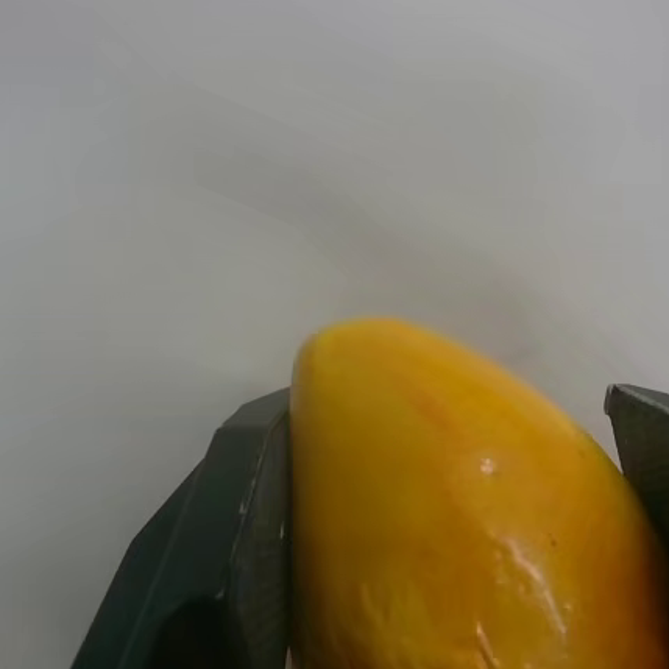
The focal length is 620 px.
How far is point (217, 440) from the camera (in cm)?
7.3
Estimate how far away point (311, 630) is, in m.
0.068
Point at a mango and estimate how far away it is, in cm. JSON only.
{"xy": [481, 585], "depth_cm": 6.2}
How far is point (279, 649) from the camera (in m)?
0.067
